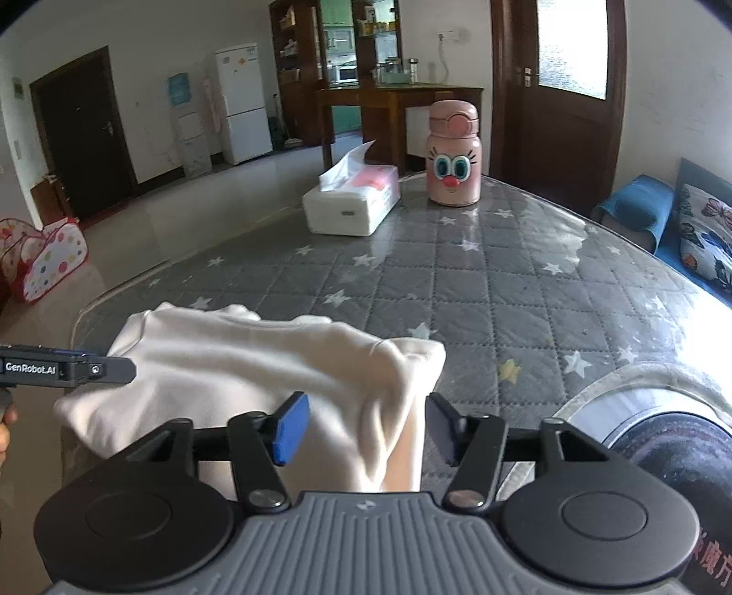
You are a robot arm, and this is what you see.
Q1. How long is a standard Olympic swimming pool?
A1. 50 metres

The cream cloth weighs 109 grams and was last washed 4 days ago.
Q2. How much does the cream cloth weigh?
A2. The cream cloth weighs 109 grams.

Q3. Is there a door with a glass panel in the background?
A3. Yes, there is a dark brown door with a frosted glass panel.

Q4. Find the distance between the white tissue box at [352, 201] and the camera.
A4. approximately 0.377 m

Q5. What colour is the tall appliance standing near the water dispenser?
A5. The tall appliance is white.

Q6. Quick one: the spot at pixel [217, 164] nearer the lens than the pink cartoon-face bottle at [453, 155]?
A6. no

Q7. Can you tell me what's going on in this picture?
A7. A black two-armed gripper is held over a table with a quilted grey star-patterned cover, where a cream cloth lies near a tissue box and a cartoon-faced bottle, with a room with doors and a fridge behind.

